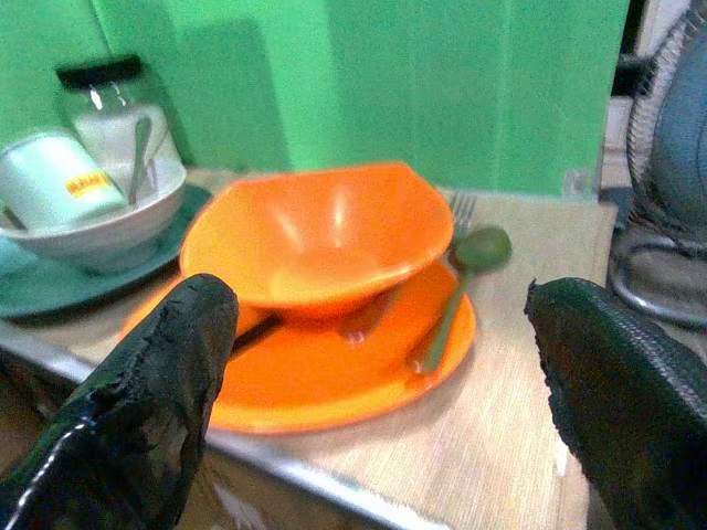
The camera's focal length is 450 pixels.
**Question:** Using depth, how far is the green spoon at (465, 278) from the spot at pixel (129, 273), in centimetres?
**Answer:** 26.8 cm.

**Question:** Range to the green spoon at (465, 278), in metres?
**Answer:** 0.323 m.

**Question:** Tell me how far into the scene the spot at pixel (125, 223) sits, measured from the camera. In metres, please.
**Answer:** 0.340 m.

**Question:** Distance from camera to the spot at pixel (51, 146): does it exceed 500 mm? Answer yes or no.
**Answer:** No.

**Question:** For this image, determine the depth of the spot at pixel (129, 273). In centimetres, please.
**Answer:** 36.9 cm.

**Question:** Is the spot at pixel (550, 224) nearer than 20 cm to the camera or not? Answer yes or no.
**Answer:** No.

